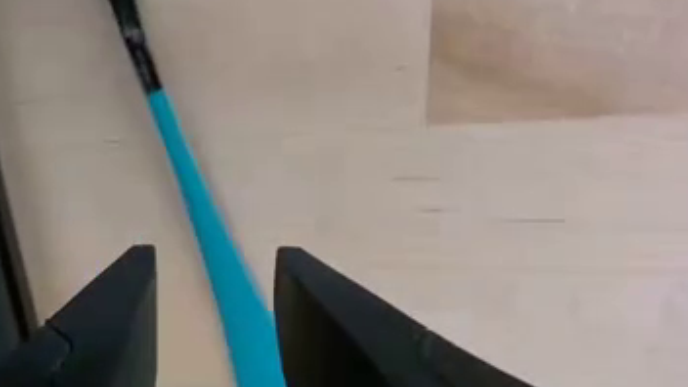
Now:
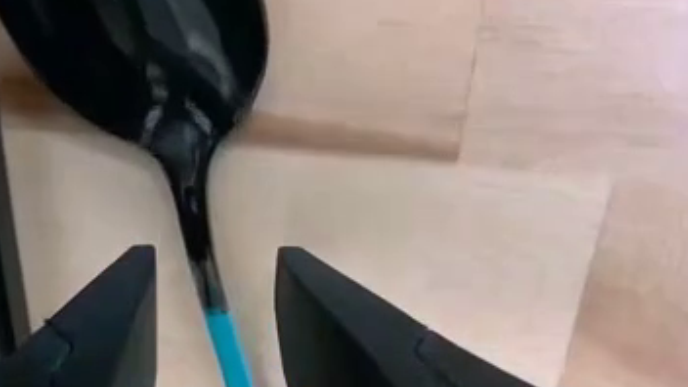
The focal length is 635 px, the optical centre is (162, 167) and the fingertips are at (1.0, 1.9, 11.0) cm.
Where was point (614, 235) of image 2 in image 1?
out of view
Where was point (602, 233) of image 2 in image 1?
out of view
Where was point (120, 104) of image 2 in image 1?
out of view
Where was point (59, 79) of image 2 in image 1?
out of view
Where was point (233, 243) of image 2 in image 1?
[161, 33]
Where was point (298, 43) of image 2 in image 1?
out of view
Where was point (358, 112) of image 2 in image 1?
out of view
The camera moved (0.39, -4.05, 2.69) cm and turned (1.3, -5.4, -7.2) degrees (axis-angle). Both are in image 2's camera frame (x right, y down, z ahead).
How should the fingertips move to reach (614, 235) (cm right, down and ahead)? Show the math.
Match in image 1: out of view, so can't triangulate
Estimated depth ≈ 10.0 cm
Right of the camera = (x - centre x) × depth / focal length = (614 - 162) × 10.0 / 635 = 7.1 cm
Down from the camera = (y - centre y) × depth / focal length = (235 - 167) × 10.0 / 635 = 1.1 cm
Offset = (right, down, depth) - fingertips = (7.1, 1.1, 10.0) - (1.0, 1.9, 11.0) = (6.1, -0.8, -1.0) cm
Between the fingers? no
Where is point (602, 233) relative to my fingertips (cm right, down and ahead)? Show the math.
Match in image 1: out of view, so can't triangulate
Estimated depth ≈ 10.0 cm
Right of the camera = (x - centre x) × depth / focal length = (602 - 162) × 10.0 / 635 = 6.9 cm
Down from the camera = (y - centre y) × depth / focal length = (233 - 167) × 10.0 / 635 = 1.0 cm
Offset = (right, down, depth) - fingertips = (6.9, 1.0, 10.0) - (1.0, 1.9, 11.0) = (5.9, -0.9, -1.0) cm
Between the fingers? no
